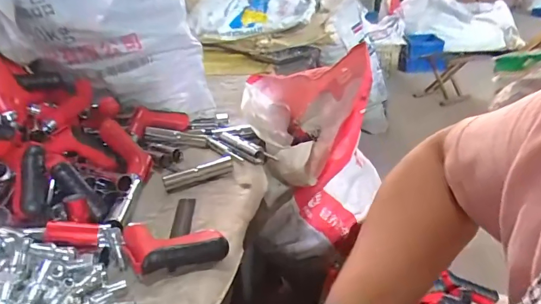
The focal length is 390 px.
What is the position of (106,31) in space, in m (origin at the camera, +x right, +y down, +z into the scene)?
(-0.334, -0.246, 0.786)

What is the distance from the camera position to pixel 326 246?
0.836 meters

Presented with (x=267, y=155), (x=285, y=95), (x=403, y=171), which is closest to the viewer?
(x=403, y=171)

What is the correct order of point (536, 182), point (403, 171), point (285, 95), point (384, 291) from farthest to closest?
point (285, 95)
point (403, 171)
point (384, 291)
point (536, 182)

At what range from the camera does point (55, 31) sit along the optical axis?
74.6 cm

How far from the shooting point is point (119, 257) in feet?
1.632

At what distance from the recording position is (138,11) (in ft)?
2.577

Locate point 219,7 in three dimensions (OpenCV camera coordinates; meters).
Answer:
(-0.295, -0.841, 2.236)

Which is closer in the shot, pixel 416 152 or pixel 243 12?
pixel 416 152

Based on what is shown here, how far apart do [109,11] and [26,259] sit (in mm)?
517

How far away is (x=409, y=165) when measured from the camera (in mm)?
407

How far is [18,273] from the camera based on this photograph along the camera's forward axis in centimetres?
37.2

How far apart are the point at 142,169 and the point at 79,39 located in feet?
0.971

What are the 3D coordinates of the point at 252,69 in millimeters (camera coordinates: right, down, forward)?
(-71, -329, 1539)

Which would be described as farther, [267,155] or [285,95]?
[285,95]

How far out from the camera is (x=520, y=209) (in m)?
0.260

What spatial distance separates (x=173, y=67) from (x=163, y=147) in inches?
7.93

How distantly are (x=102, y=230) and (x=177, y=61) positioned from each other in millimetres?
481

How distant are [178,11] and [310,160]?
1.637 ft

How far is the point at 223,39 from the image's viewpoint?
1801mm

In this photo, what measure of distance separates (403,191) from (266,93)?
57.7cm

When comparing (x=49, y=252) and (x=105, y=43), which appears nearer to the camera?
(x=49, y=252)

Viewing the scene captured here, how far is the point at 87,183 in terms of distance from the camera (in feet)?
1.974
